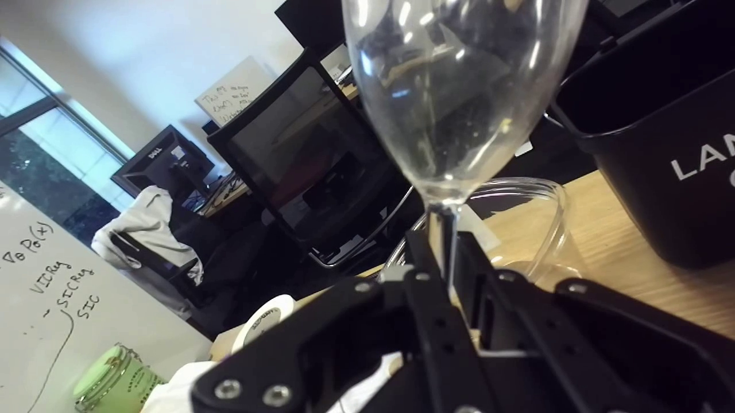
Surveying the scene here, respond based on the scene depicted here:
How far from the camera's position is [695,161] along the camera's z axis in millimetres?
280

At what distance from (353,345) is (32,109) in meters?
4.564

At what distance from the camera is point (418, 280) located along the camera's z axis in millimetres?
127

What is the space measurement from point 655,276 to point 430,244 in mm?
324

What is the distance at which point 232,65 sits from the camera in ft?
10.103

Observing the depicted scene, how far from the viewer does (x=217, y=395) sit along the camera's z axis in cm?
8.1

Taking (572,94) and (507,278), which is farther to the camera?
(572,94)

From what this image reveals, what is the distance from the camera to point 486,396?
7.3 cm

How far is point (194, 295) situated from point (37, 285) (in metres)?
2.151

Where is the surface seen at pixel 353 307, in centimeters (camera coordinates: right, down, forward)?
(-0.4, 2.6, 11.1)

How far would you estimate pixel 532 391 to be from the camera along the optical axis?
8.5cm

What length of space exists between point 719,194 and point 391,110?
0.940ft

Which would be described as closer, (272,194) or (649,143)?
(649,143)

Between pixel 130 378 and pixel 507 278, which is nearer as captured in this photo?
pixel 507 278

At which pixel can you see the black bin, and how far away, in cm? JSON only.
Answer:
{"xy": [649, 198], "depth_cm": 30.1}

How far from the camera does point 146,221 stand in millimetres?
2778

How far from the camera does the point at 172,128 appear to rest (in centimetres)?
354.6

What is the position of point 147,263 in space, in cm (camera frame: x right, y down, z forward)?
(-137.9, 34.2, 264.3)

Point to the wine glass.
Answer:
(460, 115)
